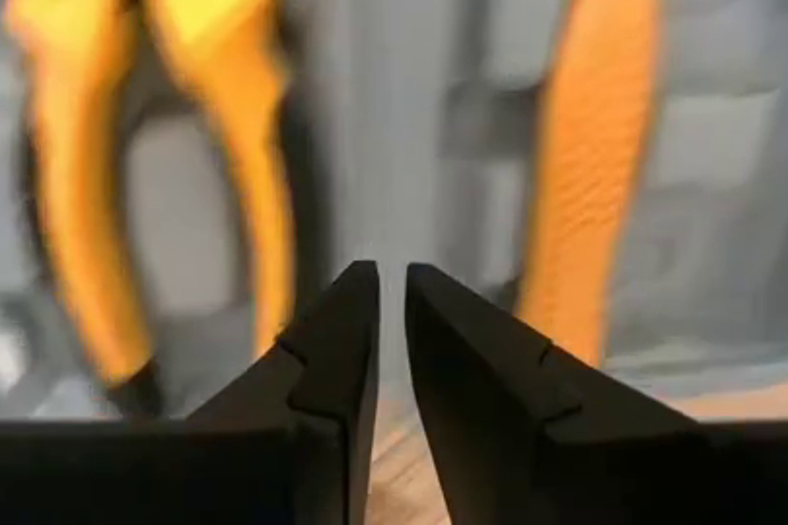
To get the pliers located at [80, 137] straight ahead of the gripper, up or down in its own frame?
up
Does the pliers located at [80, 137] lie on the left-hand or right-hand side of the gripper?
left
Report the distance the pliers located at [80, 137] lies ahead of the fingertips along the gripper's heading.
roughly 1.0 cm
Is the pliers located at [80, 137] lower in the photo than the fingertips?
no
